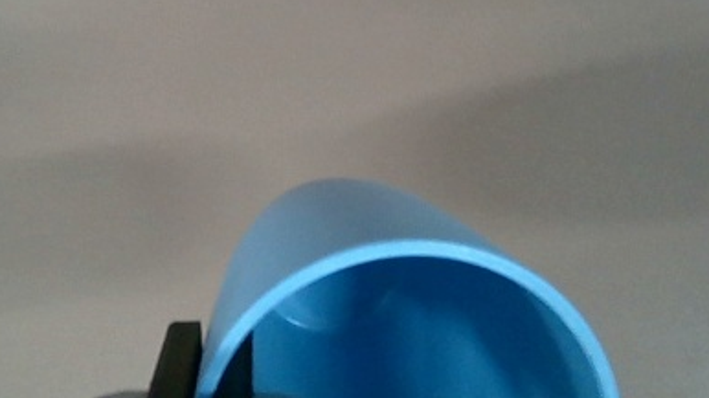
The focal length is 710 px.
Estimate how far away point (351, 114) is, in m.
0.324
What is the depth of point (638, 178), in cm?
33.0
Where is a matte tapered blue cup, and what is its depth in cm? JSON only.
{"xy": [384, 312], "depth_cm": 23.9}
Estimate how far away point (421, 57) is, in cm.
31.3
